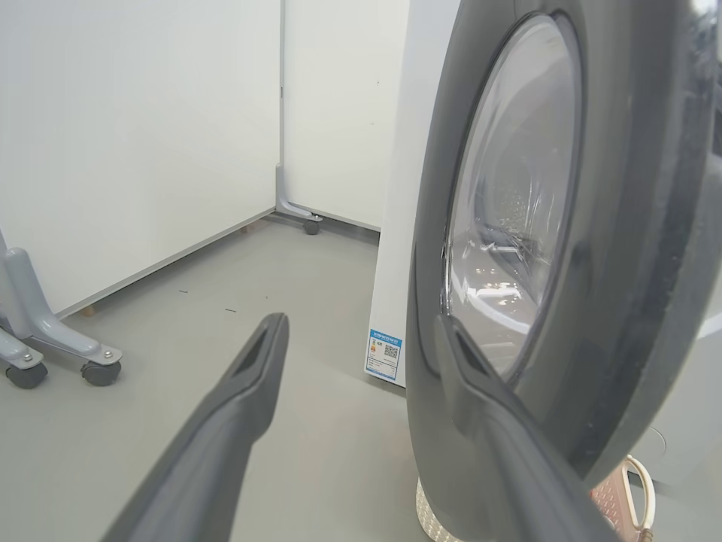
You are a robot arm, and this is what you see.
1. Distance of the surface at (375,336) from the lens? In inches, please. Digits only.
27.0
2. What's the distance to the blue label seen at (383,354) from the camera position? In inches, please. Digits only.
27.3
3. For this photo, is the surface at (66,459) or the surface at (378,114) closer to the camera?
surface at (66,459)
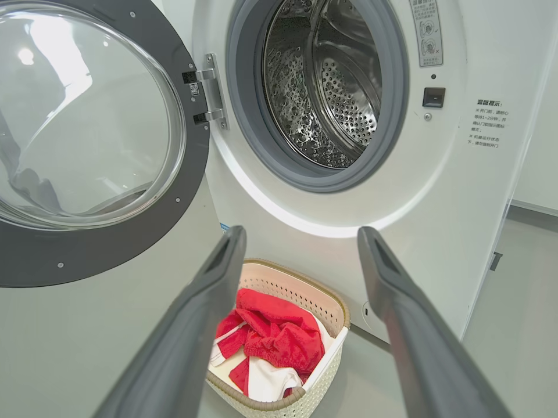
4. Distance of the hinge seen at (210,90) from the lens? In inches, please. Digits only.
21.1
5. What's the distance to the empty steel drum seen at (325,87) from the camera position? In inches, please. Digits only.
30.6
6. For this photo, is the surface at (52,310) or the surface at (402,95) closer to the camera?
surface at (402,95)
